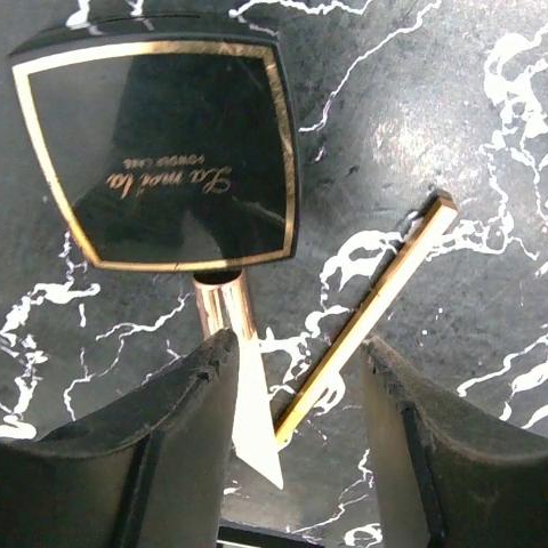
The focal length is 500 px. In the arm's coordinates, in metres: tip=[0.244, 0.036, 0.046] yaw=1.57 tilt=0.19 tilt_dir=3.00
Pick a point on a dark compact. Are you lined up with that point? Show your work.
Dark compact: at (154, 99)
Going straight down, the gripper lands at: (295, 274)
Error right in the picture: about -0.033 m
Error up in the picture: about 0.068 m
Picture right, in the arm's axes = (cos(yaw), sin(yaw)) = (cos(1.57), sin(1.57)) = (0.001, 1.000)
Picture up, in the arm's axes = (-sin(yaw), cos(yaw)) = (-1.000, 0.001)
Move = error right * picture right + error up * picture up = -0.033 * (0.001, 1.000) + 0.068 * (-1.000, 0.001) = (-0.068, -0.033) m
Goal = tip + move = (0.244, 0.036) + (-0.068, -0.033) = (0.176, 0.003) m
Length of the move = sqrt((-0.068)^2 + (-0.033)^2) = 0.076 m
Lined up (within 0.02 m)? 0.076 >= 0.02, so no
